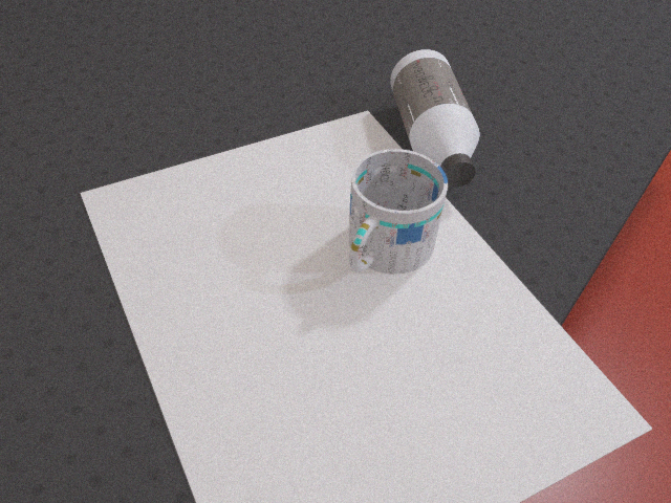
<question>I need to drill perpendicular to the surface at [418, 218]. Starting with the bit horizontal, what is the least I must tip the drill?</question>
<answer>0°</answer>
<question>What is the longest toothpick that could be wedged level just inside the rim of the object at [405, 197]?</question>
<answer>7.2 centimetres</answer>
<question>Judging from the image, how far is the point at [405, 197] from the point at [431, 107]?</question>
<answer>9.6 centimetres</answer>
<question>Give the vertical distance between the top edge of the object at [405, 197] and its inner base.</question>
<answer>6.9 centimetres</answer>
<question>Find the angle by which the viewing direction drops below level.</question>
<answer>48°</answer>
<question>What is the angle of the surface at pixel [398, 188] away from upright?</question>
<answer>1°</answer>
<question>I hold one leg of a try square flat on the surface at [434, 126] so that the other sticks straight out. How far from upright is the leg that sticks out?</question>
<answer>45°</answer>
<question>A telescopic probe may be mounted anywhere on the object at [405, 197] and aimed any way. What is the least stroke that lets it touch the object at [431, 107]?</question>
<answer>3.2 centimetres</answer>
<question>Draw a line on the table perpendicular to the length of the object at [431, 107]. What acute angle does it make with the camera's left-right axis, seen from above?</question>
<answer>10°</answer>
